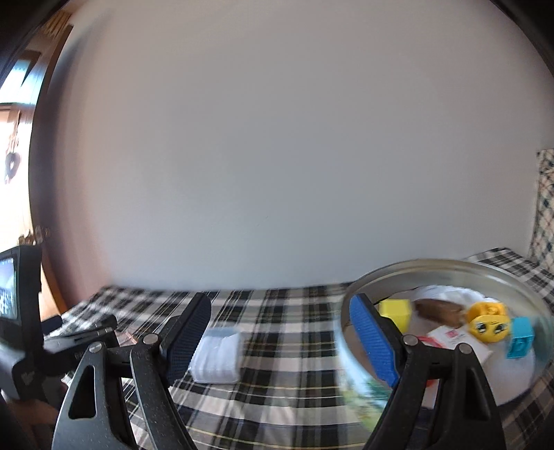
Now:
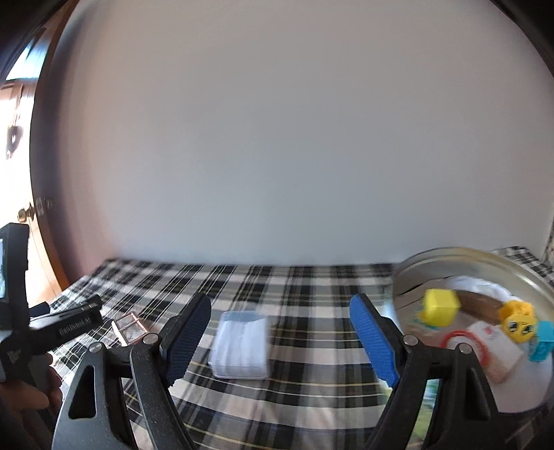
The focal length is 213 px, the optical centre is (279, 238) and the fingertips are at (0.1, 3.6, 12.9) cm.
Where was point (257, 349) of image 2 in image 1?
[230, 358]
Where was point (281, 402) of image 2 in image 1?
[249, 401]
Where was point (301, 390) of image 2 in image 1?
[267, 392]
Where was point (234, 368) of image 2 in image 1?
[210, 374]
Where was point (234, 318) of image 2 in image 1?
[213, 334]
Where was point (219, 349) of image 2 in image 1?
[198, 359]
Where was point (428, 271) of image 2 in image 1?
[394, 284]
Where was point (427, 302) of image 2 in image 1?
[381, 311]
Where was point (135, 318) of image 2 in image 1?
[129, 337]
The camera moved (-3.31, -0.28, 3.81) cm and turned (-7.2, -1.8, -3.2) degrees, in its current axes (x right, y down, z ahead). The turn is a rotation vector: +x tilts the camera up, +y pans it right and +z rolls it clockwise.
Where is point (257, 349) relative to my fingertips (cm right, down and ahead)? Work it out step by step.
Same point in image 1: (230, 358)
Lens distortion: too large to triangulate
Depth: about 17.8 cm
Right of the camera: about -2.0 cm
Down from the camera: about 10.3 cm
Offset = (right, down, depth) - fingertips = (-2.0, 10.3, 17.8) - (0.1, 3.6, 12.9) = (-2.1, 6.7, 4.9) cm
Would the fingertips close on that exact spot? no
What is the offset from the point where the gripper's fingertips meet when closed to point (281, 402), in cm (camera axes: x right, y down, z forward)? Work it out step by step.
Same point in image 1: (249, 401)
Lens distortion: too large to triangulate
Depth: about 13.8 cm
Right of the camera: about 0.2 cm
Down from the camera: about 13.6 cm
Offset = (right, down, depth) - fingertips = (0.2, 13.6, 13.8) - (0.1, 3.6, 12.9) = (0.1, 10.0, 0.9) cm
Would the fingertips close on that exact spot? no
